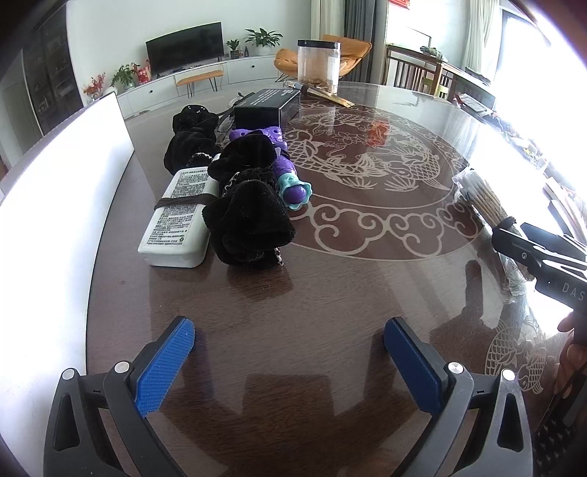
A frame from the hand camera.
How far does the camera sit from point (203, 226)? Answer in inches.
5.4 in.
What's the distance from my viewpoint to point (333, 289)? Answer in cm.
12.8 cm.
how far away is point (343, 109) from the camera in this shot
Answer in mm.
312 mm.
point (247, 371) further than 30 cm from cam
Nope.
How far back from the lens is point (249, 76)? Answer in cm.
203.0 cm.
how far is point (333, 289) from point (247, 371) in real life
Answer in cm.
6.6 cm.
